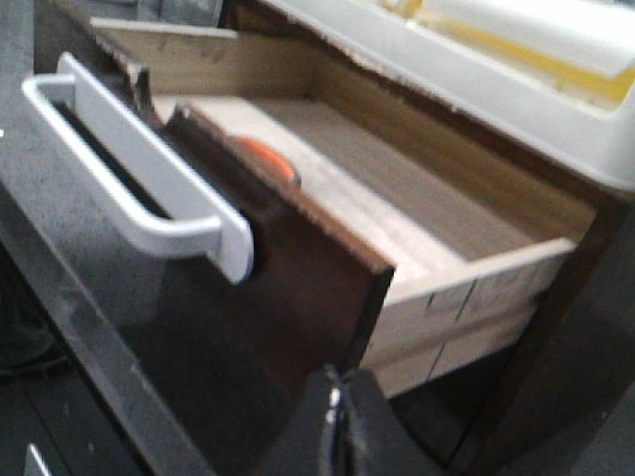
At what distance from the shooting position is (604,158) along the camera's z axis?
11.00 inches

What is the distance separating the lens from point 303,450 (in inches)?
3.26

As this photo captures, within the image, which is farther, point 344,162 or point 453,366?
point 344,162

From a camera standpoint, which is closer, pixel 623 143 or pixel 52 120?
pixel 623 143

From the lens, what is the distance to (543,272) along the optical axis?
0.283m

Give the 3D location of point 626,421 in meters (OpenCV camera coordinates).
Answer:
(0.249, 0.147, 0.489)

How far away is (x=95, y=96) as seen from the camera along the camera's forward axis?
33.0 cm

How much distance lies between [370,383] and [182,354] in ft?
1.080

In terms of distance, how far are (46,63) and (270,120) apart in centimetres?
15.9

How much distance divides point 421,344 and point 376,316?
1.77 inches

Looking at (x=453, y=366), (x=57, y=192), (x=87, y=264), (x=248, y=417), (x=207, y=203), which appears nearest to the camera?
(x=207, y=203)

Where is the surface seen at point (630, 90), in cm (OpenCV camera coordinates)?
(13.8, -6.5, 26.9)

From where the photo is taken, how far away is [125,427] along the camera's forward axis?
407 mm

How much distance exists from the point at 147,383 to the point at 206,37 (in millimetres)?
253

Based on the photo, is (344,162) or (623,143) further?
(344,162)

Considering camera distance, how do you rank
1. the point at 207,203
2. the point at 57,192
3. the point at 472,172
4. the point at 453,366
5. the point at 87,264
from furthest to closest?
the point at 57,192 → the point at 87,264 → the point at 472,172 → the point at 453,366 → the point at 207,203

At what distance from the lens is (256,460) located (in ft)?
1.156

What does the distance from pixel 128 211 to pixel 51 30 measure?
0.649 ft

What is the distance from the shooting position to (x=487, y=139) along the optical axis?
32.2cm

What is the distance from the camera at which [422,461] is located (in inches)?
3.13

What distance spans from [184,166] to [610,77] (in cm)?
19.3

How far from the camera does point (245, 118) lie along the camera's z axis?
47.5 cm

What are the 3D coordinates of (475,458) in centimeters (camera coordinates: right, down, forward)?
(8.9, 12.4, 34.4)
